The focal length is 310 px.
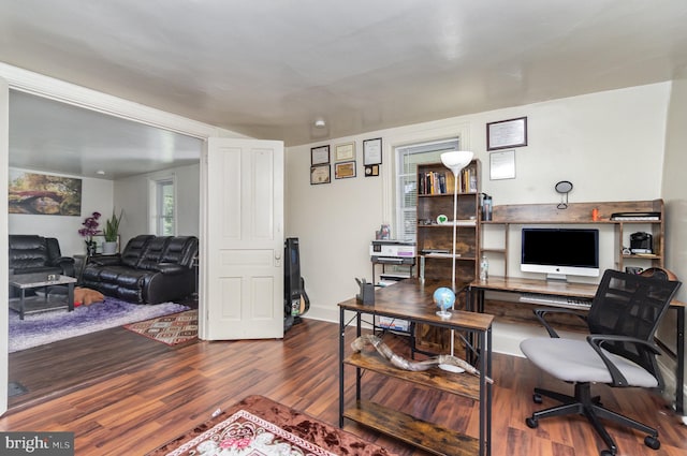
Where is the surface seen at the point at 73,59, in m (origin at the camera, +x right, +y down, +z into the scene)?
(-1.85, -1.15, 2.15)

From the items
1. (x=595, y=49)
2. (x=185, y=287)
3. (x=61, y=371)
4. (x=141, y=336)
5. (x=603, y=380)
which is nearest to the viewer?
(x=603, y=380)

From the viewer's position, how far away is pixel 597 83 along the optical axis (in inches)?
99.3

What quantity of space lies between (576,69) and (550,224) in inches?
51.0

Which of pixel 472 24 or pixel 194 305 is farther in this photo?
pixel 194 305

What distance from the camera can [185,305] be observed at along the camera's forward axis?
4812 mm

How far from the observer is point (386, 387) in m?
2.40

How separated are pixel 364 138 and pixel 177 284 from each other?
380cm

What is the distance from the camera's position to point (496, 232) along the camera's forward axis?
122 inches

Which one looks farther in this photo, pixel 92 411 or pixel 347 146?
pixel 347 146

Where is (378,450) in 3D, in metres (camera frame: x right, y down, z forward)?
(0.19, 1.21, 1.71)

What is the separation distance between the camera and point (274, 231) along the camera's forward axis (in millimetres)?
3463

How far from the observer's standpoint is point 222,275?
133 inches

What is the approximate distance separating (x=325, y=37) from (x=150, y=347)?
10.7ft

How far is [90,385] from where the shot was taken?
2418 mm

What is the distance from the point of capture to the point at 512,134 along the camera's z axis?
9.98 feet

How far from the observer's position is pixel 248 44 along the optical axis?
1985 mm

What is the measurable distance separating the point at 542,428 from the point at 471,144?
2.48 m

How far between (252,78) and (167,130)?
4.35 feet

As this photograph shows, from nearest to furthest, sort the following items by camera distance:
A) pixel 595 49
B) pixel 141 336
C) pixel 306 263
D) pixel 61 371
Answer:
pixel 595 49, pixel 61 371, pixel 141 336, pixel 306 263

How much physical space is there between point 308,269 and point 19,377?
2.85m

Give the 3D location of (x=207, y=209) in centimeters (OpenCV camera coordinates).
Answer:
(-146, -20, 337)

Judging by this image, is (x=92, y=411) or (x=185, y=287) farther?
(x=185, y=287)
